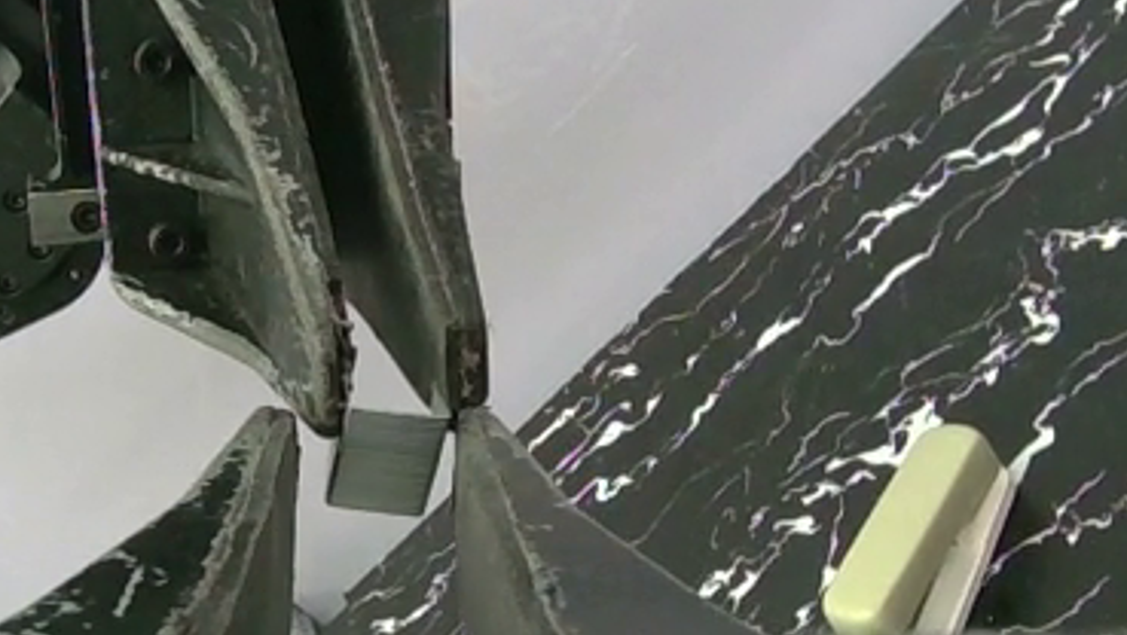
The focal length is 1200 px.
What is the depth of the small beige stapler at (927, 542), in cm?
46.9
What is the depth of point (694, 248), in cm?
80.7
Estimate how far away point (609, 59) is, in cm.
75.8
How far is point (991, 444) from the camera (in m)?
0.513
